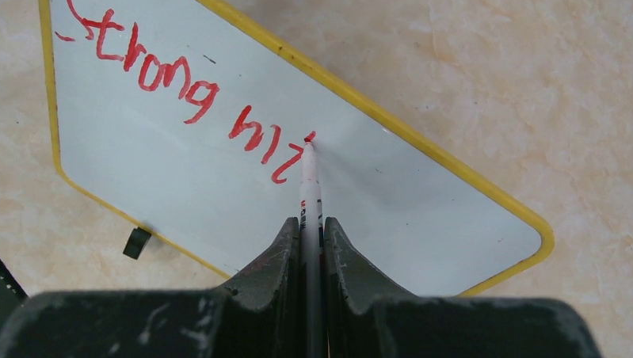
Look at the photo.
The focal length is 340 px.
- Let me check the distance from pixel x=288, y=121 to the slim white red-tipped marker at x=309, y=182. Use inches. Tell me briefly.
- Estimated: 1.5 inches.
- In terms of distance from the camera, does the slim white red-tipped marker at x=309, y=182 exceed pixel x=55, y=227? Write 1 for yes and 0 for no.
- 0
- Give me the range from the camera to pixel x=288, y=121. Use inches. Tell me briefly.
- About 7.0 inches from the camera.
